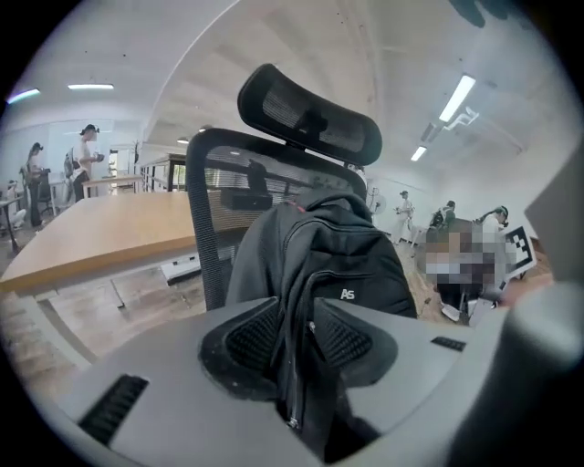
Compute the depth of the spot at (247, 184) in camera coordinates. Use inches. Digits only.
12.3

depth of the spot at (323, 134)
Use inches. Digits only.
11.7

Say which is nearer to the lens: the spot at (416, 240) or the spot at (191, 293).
spot at (191, 293)

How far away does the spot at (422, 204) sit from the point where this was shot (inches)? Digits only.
160.4

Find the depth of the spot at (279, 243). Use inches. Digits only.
6.9

